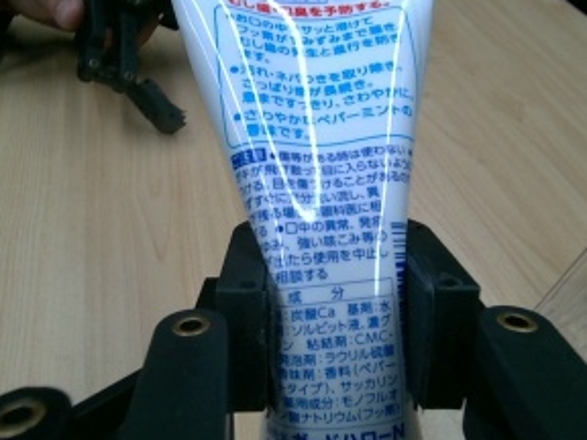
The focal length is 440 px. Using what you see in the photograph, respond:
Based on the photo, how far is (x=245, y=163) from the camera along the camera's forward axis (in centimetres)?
8.4

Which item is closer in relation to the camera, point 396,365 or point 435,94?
point 396,365

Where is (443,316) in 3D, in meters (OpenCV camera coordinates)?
(0.025, 0.016, 0.075)

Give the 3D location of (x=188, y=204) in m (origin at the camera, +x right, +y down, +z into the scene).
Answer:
(-0.068, -0.010, 0.285)

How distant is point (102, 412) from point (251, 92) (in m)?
0.06

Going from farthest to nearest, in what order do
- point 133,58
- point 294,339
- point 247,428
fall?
point 133,58, point 247,428, point 294,339

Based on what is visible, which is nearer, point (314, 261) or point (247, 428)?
point (314, 261)

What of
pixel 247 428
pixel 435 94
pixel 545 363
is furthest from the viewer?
pixel 435 94

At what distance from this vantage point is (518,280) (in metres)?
0.26

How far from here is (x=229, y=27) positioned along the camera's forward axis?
0.276 feet

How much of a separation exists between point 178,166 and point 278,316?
0.24 m

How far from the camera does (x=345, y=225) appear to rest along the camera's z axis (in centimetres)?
8.2

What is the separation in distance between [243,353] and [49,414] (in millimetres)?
31

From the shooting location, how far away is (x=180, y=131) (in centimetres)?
32.7

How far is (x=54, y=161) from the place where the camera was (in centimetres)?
30.3

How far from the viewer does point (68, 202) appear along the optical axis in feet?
0.92

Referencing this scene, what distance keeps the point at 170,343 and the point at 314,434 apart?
34mm

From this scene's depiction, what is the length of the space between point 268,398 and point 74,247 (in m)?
0.21

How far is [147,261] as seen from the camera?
0.26 m

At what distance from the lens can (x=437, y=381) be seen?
0.256 ft

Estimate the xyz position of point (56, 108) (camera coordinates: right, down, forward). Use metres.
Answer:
(-0.182, -0.085, 0.337)

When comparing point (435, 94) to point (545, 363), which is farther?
point (435, 94)

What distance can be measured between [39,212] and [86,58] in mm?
103
